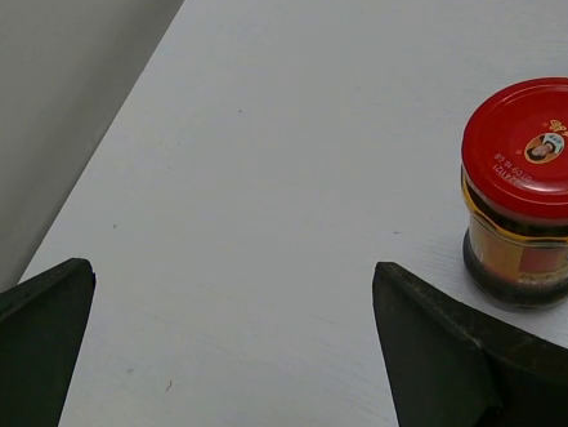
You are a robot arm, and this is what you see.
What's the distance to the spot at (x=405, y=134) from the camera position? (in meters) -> around 0.387 m
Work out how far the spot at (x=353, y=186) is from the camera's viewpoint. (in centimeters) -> around 38.0 cm
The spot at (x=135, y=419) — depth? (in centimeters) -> around 34.9 cm
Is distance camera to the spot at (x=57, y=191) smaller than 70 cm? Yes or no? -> yes
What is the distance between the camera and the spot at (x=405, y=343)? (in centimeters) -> around 12.1 cm
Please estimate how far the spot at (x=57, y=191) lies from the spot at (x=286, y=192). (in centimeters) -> around 27.1 cm
